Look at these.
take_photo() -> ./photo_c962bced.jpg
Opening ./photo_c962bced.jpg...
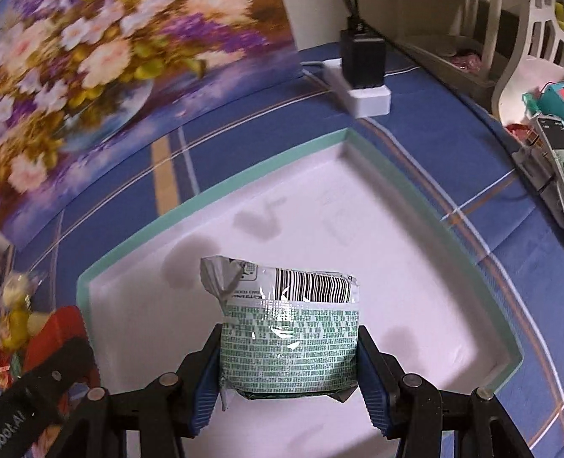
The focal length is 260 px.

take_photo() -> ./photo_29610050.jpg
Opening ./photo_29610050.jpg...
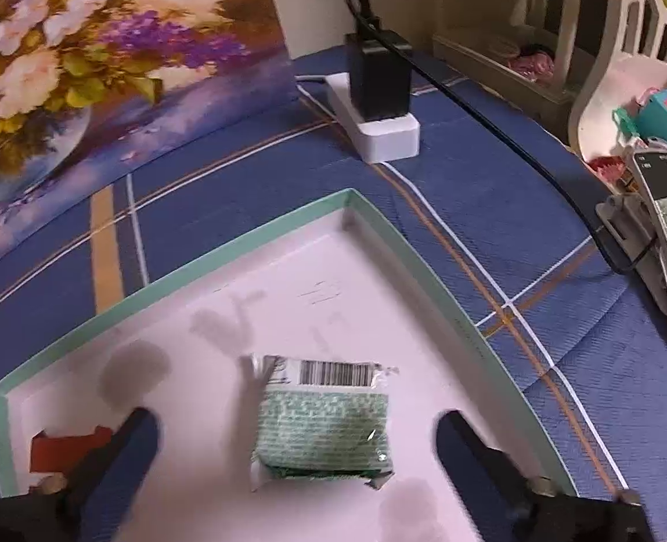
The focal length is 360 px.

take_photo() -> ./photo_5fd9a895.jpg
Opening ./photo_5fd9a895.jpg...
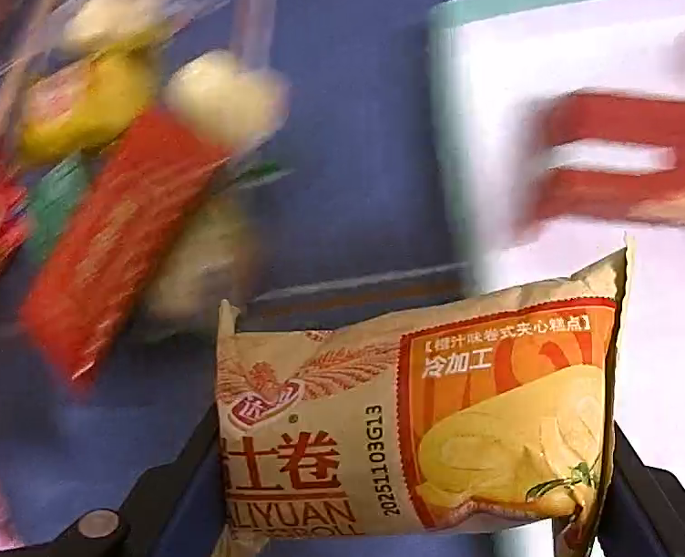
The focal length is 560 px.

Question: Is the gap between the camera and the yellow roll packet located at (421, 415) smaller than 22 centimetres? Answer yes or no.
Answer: yes

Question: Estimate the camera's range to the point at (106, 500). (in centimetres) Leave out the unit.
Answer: 21.5

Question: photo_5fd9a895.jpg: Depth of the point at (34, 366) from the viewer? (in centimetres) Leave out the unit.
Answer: 25.5

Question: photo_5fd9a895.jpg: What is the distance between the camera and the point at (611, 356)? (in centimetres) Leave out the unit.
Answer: 8.7

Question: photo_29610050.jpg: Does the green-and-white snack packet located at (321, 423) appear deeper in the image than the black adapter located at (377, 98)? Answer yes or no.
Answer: no

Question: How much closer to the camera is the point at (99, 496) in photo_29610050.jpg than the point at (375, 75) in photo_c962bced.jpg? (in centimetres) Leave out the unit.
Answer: 17.8

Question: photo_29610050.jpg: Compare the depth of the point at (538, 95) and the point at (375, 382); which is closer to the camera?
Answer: point at (375, 382)

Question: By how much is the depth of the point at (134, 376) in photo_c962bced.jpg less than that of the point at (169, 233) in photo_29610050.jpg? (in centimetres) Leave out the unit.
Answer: 9.1

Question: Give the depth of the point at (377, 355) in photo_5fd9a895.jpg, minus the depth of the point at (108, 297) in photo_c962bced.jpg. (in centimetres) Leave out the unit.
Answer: -10.8

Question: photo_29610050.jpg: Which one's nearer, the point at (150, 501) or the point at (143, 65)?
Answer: point at (150, 501)

